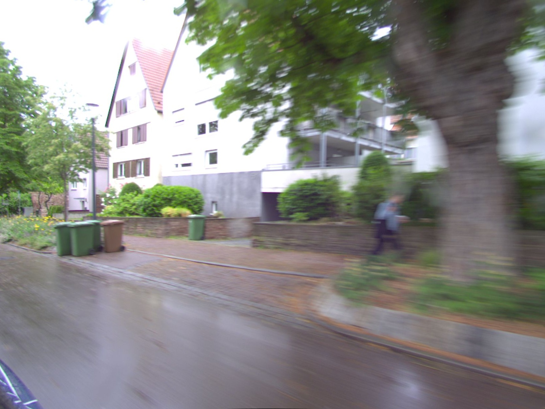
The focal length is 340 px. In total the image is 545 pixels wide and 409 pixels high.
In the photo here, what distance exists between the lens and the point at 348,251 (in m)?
9.02

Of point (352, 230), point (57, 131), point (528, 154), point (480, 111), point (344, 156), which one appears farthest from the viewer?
point (344, 156)

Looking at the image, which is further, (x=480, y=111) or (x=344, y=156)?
(x=344, y=156)

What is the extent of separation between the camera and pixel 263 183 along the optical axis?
55.4ft

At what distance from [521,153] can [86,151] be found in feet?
51.1

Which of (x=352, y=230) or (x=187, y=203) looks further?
(x=187, y=203)

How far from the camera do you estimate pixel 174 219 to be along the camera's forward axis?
1529 centimetres

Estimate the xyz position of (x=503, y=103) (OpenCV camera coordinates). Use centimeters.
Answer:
(270, -115, 396)

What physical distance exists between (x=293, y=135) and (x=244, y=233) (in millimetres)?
8052

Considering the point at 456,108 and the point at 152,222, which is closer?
the point at 456,108

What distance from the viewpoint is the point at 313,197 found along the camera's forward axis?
11.0 m

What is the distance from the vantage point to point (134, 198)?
20.9 metres

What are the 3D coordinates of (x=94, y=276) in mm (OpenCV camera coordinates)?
(-7717, 3048, 14773)

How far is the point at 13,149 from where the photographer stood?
22.2 m

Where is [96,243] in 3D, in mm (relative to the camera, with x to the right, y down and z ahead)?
(-6081, 1298, 11737)

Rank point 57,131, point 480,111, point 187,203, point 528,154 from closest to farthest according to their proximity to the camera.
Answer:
point 480,111, point 528,154, point 57,131, point 187,203

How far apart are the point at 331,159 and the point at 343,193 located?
35.4 ft

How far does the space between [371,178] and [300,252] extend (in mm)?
2938

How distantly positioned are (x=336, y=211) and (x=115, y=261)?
683 cm

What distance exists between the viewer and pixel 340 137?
1810 cm

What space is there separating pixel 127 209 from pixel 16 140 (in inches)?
343

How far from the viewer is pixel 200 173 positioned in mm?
20830

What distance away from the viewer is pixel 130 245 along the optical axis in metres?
13.4
